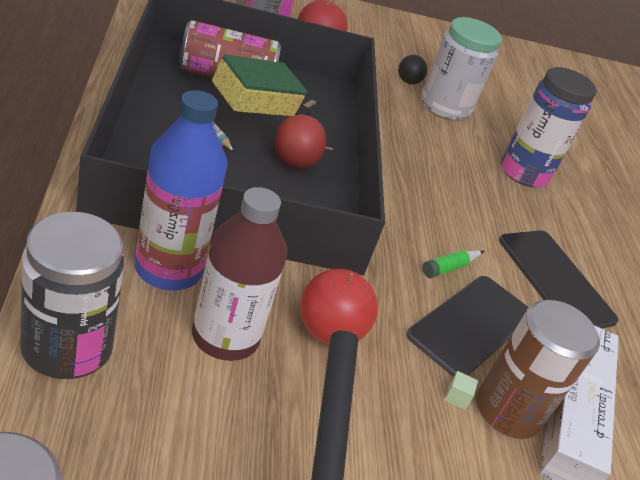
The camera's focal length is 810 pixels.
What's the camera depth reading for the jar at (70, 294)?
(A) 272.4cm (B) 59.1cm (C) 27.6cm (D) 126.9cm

(B)

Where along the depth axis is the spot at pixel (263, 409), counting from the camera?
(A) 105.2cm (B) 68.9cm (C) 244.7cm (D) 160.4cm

(B)

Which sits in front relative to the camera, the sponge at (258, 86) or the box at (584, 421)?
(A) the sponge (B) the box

(B)

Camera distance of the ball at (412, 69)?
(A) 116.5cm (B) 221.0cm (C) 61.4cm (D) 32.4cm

(A)

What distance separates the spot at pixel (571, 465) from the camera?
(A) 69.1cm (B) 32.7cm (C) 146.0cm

(A)

